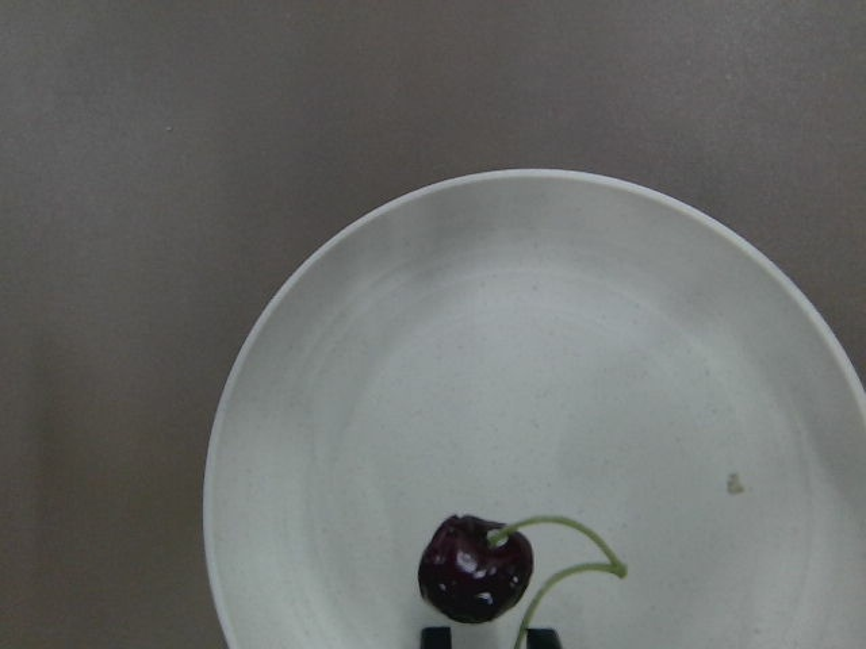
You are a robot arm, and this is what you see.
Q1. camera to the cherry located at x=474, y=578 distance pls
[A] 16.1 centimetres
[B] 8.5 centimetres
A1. A

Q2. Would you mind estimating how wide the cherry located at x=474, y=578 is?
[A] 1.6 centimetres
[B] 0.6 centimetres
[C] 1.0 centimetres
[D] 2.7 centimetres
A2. D

